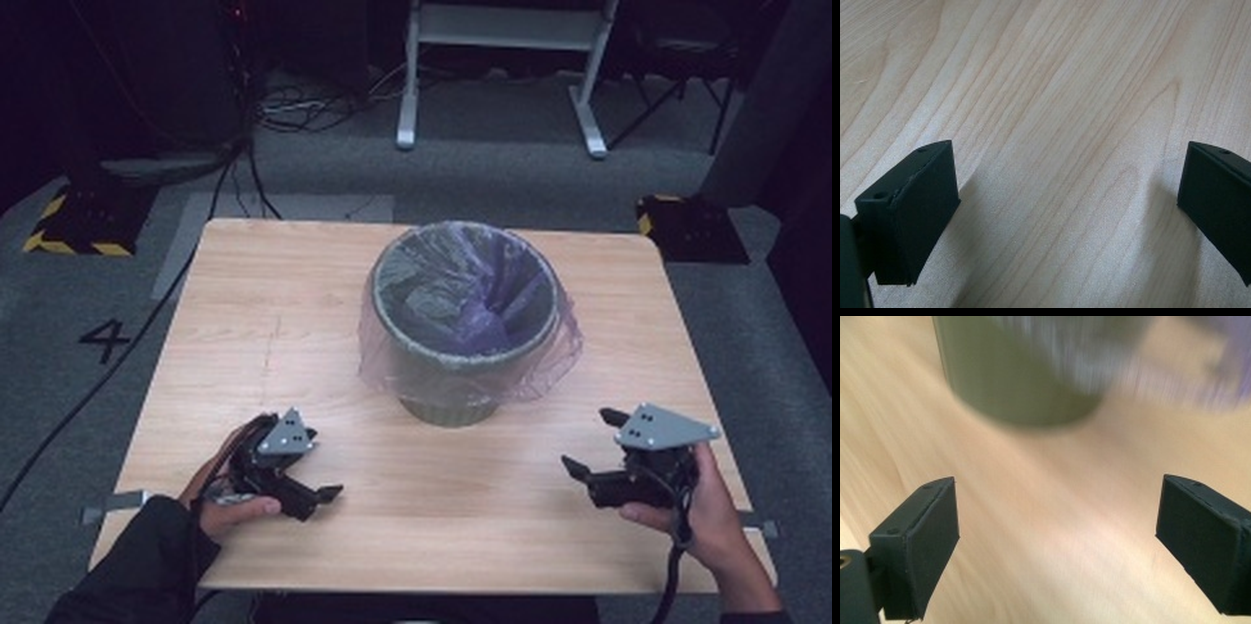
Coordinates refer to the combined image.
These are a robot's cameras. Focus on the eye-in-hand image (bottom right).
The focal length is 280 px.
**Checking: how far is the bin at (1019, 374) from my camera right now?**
about 19.9 centimeters

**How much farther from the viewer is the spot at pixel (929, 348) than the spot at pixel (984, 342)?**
about 9.2 centimeters

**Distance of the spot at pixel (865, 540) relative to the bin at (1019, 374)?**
about 14.9 centimeters

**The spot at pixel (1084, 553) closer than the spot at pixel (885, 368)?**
yes

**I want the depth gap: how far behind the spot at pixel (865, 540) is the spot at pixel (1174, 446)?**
about 10.8 centimeters

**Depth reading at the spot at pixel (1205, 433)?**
about 29.4 centimeters

